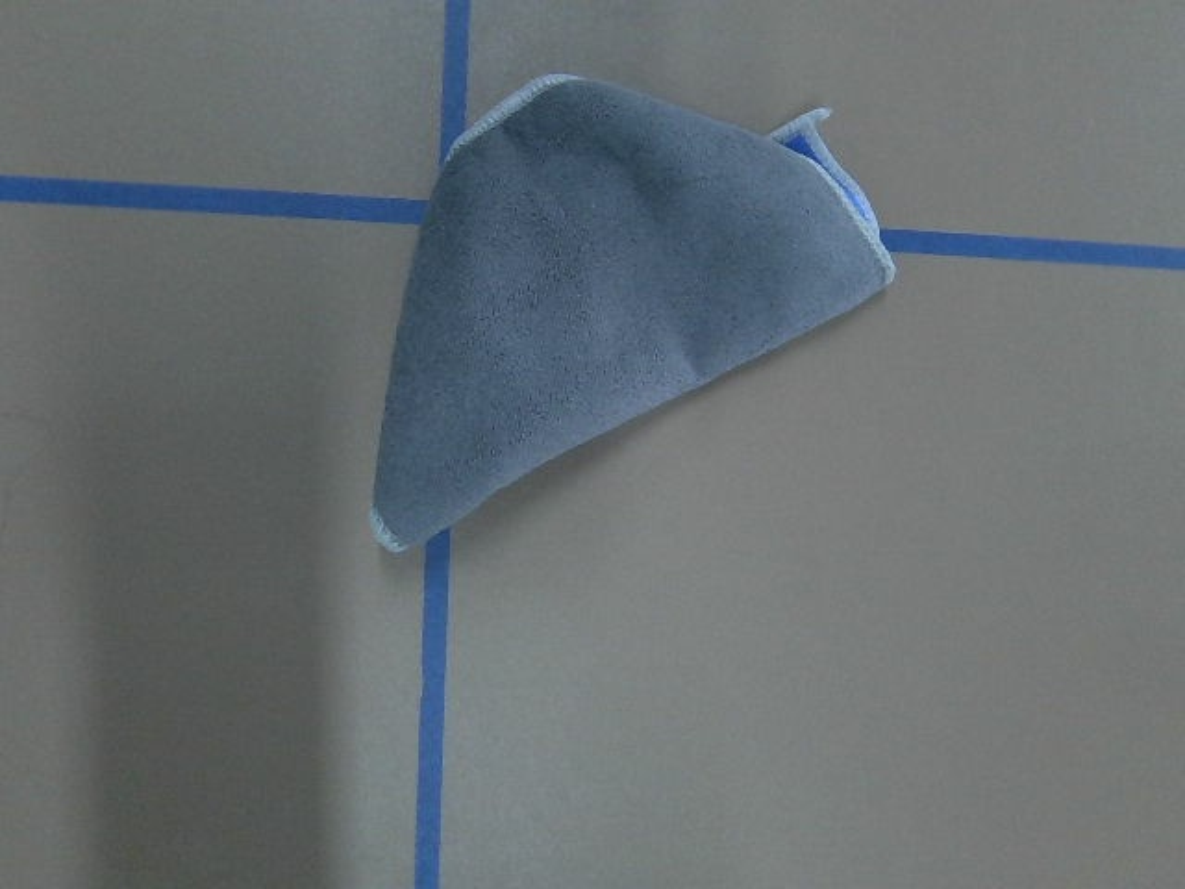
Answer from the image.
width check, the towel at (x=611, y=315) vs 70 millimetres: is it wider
Yep.
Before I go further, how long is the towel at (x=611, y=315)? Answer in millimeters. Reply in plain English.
The longest visible dimension of the towel at (x=611, y=315) is 205 millimetres.
